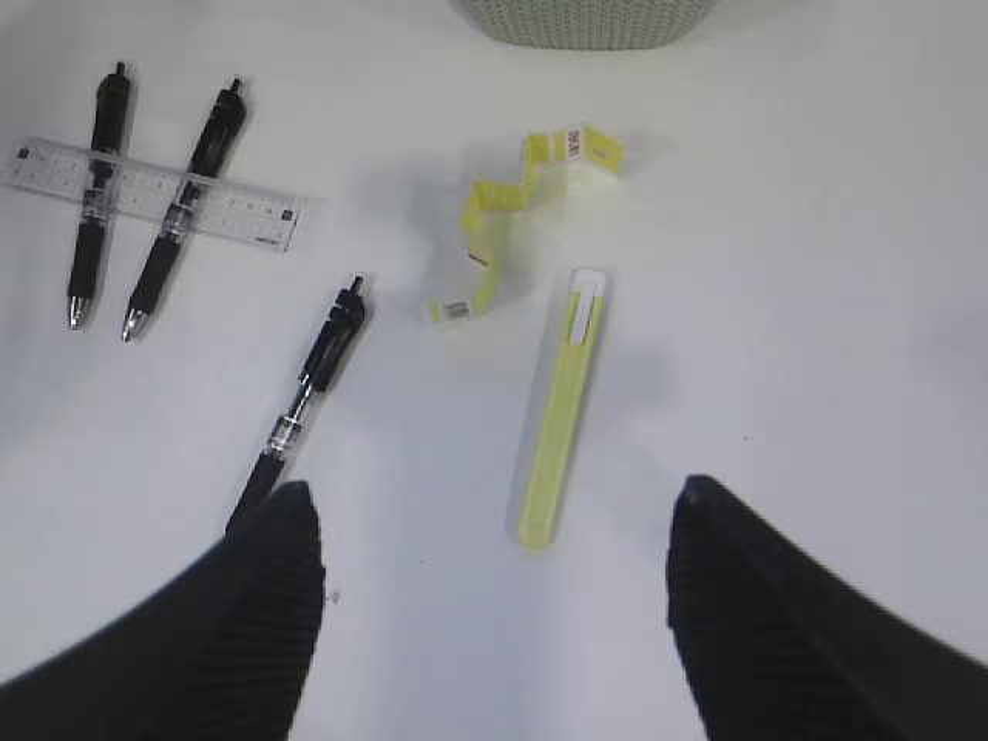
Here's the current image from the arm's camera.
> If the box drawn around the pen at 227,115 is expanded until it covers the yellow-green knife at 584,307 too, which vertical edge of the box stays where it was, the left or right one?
Left
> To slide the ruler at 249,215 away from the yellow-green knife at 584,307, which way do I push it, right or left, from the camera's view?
Left
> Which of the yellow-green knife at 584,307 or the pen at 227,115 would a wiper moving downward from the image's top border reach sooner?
The pen
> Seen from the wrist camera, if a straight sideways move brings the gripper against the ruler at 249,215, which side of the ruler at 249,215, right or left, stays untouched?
Left
